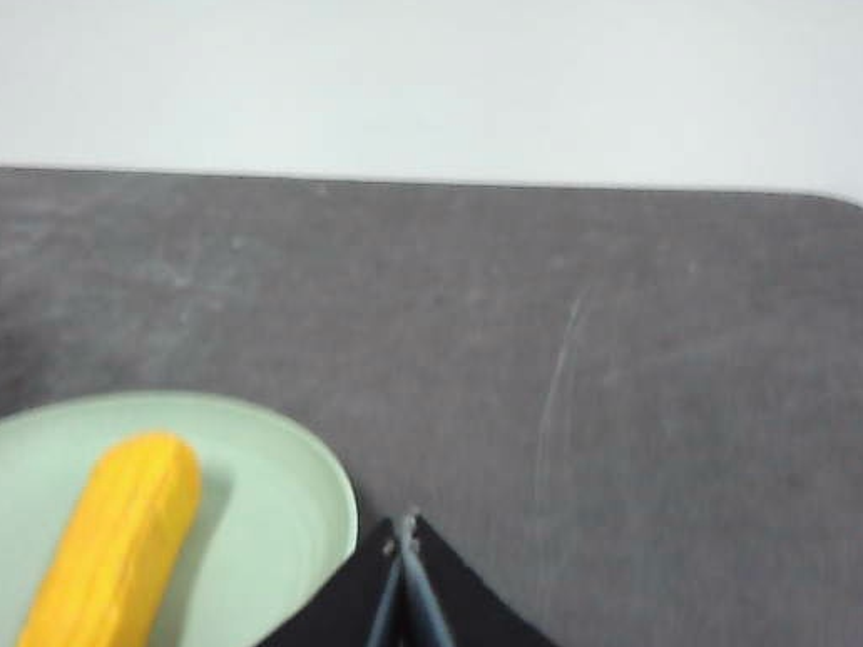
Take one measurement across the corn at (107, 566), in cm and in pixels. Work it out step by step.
True size ≈ 3.9 cm
Edge pixels: (57, 548), (164, 587)
Apparent size = √((164 − 57)² + (587 − 548)²) = 114 px
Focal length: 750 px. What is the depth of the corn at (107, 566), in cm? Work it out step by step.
Distance = focal length × true size / apparent size = 750 × 3.9 / 114 = 25.7 cm
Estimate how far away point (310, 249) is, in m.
0.603
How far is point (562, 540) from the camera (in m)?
0.316
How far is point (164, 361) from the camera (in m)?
0.447
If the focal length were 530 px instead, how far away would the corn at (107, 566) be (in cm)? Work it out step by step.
Distance = focal length × true size / apparent size = 530 × 3.9 / 114 = 18.1 cm
